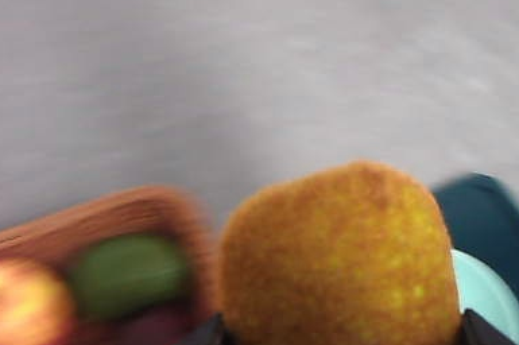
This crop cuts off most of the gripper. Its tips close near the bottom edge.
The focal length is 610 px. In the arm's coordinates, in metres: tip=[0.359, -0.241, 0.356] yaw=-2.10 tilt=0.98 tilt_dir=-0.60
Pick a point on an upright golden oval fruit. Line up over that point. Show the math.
Upright golden oval fruit: pixel (344, 332)
Where the gripper would land: (351, 330)
Gap right in the picture ≈ -0.003 m
Gap up in the picture ≈ -0.007 m
Picture right, in the arm's axes = (cos(yaw), sin(yaw)) = (cos(-2.10), sin(-2.10)) = (-0.505, -0.863)
Picture up, in the arm's axes = (-sin(yaw), cos(yaw)) = (0.863, -0.505)
Move = gap right * picture right + gap up * picture up = -0.003 * (-0.505, -0.863) + (-0.007) * (0.863, -0.505) = (-0.005, 0.006) m
Target = tip + move = (0.359, -0.241) + (-0.005, 0.006) = (0.354, -0.235) m
Distance to move = sqrt((-0.005)^2 + 0.006^2) = 0.008 m
Lined up before the move (within 0.02 m)? 0.008 < 0.02, so yes
